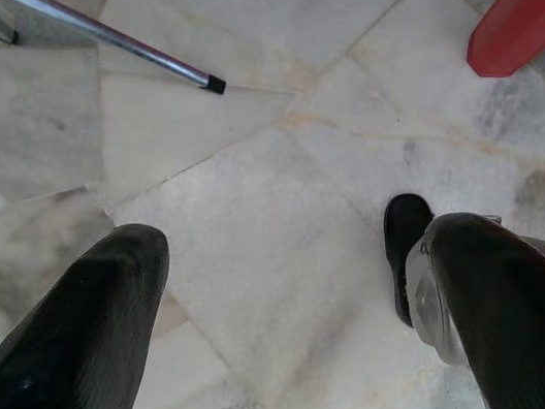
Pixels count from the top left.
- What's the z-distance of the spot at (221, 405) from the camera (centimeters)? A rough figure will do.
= 66
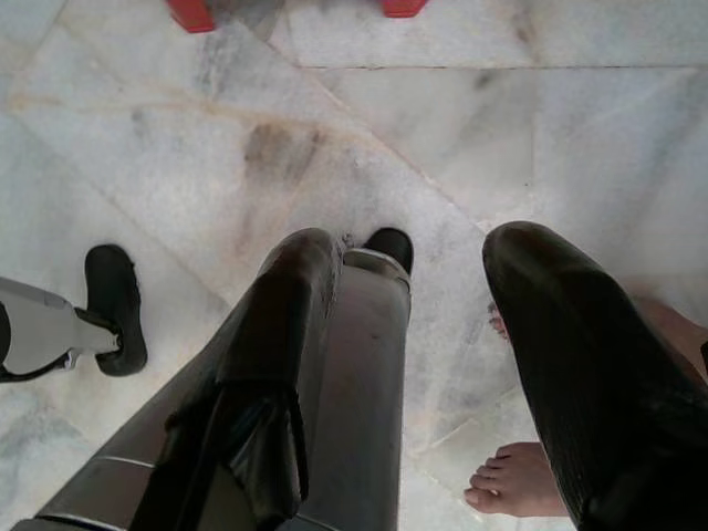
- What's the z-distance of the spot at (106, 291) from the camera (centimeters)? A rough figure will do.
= 64
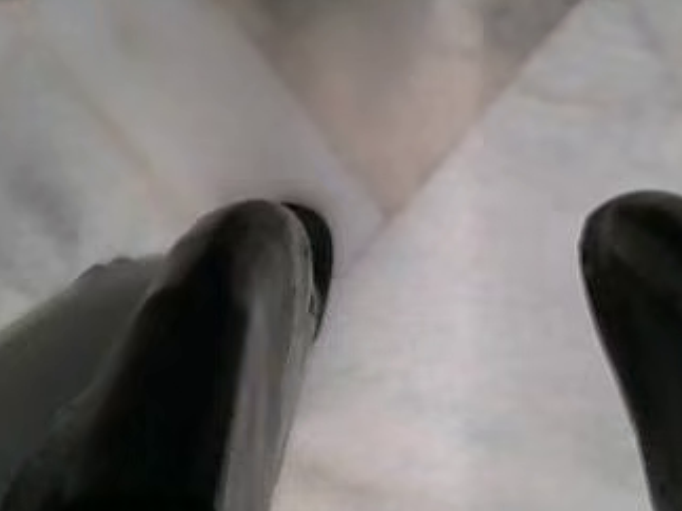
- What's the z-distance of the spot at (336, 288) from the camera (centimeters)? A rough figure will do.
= 63
